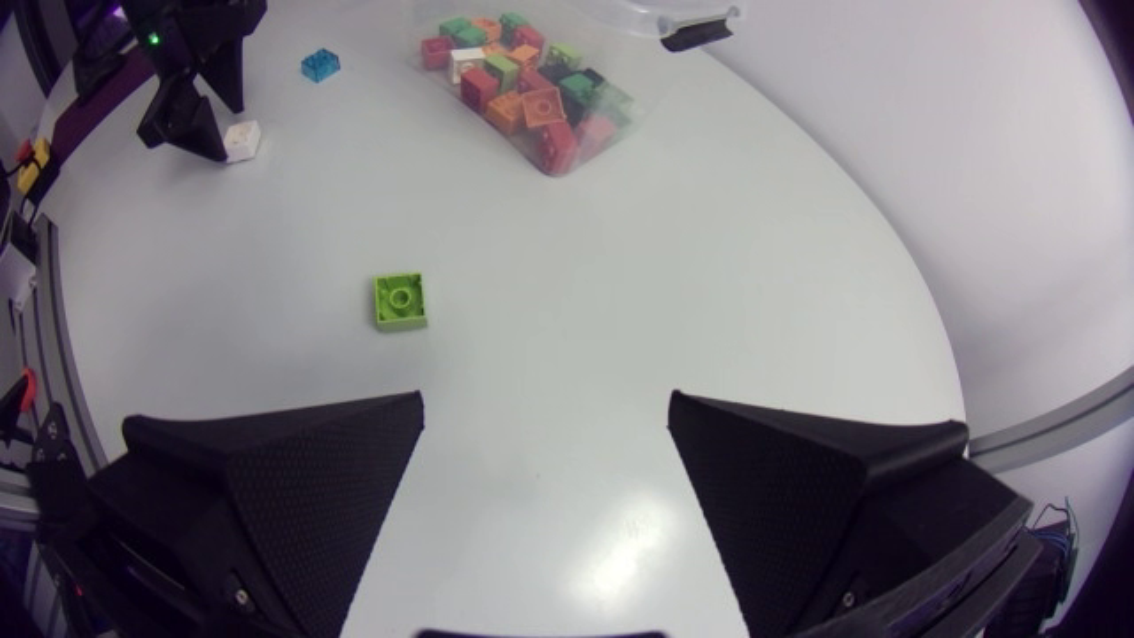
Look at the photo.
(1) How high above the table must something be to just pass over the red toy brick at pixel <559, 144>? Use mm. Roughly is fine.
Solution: ~56 millimeters
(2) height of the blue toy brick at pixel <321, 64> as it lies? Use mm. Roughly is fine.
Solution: ~20 millimeters
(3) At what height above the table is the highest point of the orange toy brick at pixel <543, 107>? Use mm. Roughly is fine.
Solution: ~79 millimeters
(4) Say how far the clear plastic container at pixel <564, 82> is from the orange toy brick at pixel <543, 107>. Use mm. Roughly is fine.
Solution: ~36 millimeters
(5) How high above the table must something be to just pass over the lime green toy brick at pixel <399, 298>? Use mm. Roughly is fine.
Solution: ~22 millimeters
